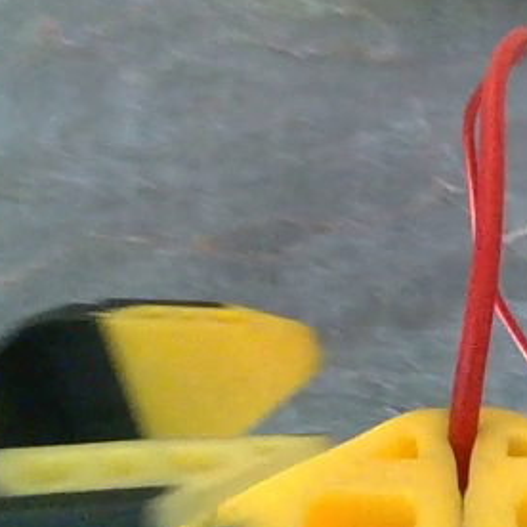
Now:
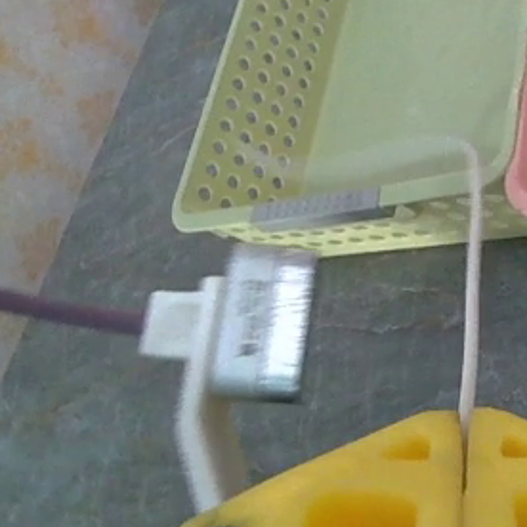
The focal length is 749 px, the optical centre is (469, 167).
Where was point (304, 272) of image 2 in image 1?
moved
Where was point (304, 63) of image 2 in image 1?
out of view
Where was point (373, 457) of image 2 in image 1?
on the gripper
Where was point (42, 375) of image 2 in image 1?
out of view
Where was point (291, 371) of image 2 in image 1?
moved
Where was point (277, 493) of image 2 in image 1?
on the gripper
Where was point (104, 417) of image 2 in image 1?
out of view
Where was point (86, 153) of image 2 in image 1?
out of view
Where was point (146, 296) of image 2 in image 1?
out of view
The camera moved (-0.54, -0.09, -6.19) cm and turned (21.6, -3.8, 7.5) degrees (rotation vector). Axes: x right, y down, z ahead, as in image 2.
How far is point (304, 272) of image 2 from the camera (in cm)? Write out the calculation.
In image 1: it moved, so can't triangulate
Depth ≈ 20.5 cm
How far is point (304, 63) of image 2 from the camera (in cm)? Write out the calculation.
In image 1: out of view, so can't triangulate
Depth ≈ 50.0 cm
